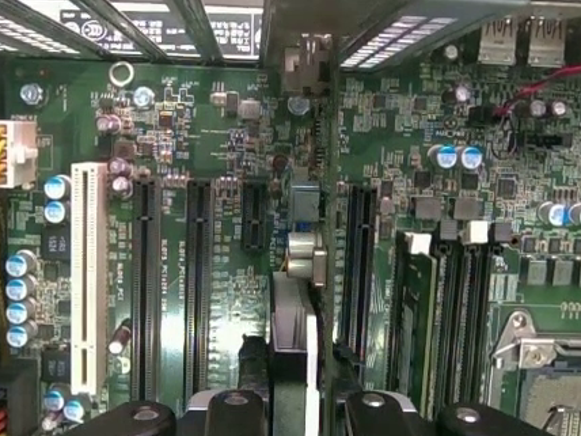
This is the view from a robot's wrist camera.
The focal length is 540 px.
Prompt: Camera-to-pixel <289, 50> range?
Response: 7.0 inches.

Prompt: Range to the motherboard at <243, 131>?
Response: 7.9 inches.

Prompt: Looking at this photo, would you say pixel <444, 0> is nearer to the camera than pixel <19, 167>?
Response: Yes.

Prompt: I'd like the distance from the camera to pixel <394, 97>.
Response: 8.0 inches.

Prompt: Pixel <90, 283> and the motherboard at <243, 131>: distance?
Response: 3.1 inches.

Prompt: Let me know the depth of pixel <363, 355>.
Response: 8.3 inches.

Prompt: what is distance of pixel <90, 283> to the camera
Response: 7.7 inches.

